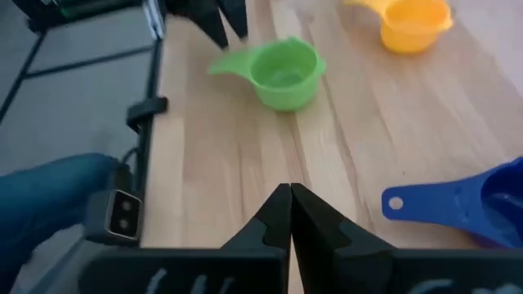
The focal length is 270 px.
Q1. If I put my fingers on the left side of the yellow cup seen at (417, 20), from the camera's view, are they between the yellow cup seen at (417, 20) and the green plastic measuring cup seen at (282, 65)?
A1. yes

Q2. If columns are counted from the image's left edge, is the yellow cup seen at (417, 20)'s column number minus the green plastic measuring cup seen at (282, 65)'s positive or negative?
A2. positive

